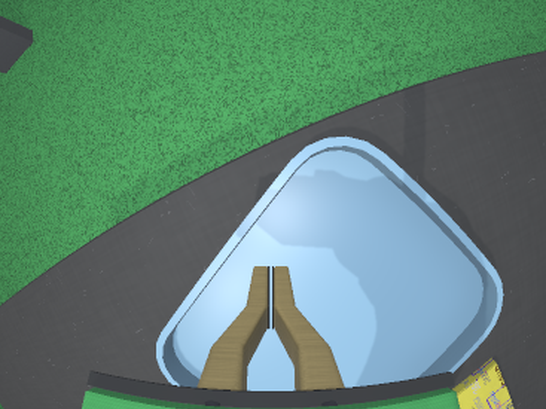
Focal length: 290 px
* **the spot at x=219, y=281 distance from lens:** 0.212 m
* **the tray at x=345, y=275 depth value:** 0.203 m
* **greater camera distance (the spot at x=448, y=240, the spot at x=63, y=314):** the spot at x=63, y=314
